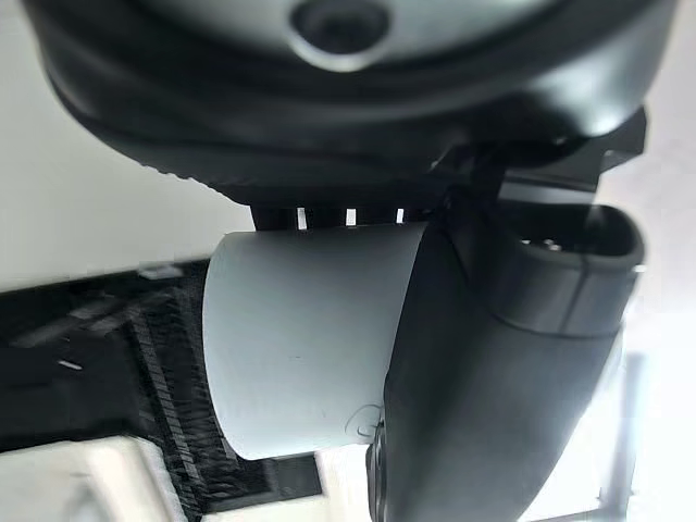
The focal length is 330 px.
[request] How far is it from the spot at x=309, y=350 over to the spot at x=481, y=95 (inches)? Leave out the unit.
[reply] 2.6
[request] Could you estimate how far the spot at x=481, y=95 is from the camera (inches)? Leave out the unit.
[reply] 1.8
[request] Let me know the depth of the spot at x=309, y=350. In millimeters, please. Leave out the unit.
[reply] 83
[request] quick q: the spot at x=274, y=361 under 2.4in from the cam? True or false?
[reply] False
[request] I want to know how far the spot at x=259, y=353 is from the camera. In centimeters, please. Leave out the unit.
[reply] 8.3
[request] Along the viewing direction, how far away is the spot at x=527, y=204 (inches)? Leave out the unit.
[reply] 2.1
